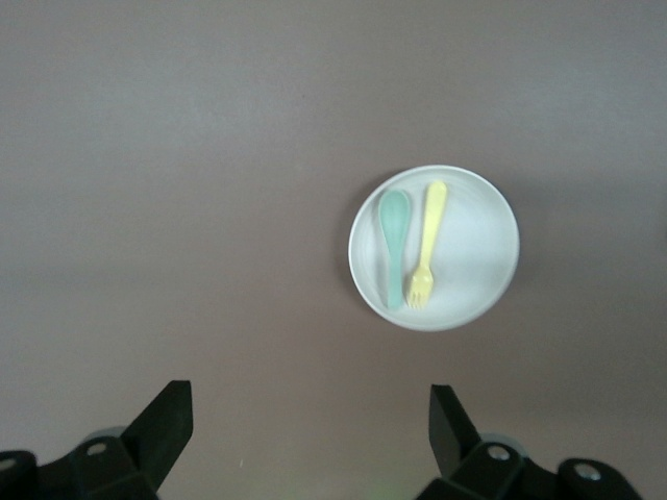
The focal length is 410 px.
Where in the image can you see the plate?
(474, 261)

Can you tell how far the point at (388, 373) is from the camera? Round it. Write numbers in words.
Fifty-four centimetres

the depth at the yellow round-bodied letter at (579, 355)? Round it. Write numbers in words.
Not in the image

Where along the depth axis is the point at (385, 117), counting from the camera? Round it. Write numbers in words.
Forty-six centimetres

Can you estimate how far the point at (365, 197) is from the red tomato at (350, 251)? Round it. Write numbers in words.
Not in this picture

